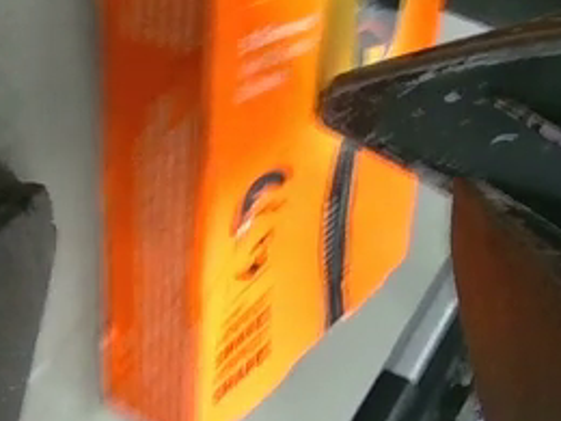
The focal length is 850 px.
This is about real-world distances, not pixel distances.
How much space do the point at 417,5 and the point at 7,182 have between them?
10.7 centimetres

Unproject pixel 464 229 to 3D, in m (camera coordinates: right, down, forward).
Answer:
(0.029, 0.003, 0.139)

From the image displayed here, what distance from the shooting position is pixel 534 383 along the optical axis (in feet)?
0.351

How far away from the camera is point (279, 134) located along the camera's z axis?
6.44 inches

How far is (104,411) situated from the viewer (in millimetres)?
194

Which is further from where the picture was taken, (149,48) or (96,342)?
(96,342)

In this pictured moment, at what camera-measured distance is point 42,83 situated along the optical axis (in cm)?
14.0

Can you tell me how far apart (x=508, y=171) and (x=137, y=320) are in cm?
7.9

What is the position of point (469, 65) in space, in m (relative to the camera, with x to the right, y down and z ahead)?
(0.034, -0.026, 0.150)

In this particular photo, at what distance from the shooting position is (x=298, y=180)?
7.01 inches

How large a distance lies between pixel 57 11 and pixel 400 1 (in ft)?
0.278

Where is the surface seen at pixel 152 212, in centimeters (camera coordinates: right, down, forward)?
(-2.4, 0.0, 15.9)

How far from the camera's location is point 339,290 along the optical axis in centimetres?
22.0

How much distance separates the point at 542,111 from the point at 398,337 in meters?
0.228

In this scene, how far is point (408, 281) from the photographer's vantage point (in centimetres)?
35.0

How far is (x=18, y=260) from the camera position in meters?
0.128

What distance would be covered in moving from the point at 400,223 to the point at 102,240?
101 mm

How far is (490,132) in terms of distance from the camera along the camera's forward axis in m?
0.156

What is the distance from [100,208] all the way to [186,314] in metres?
0.026
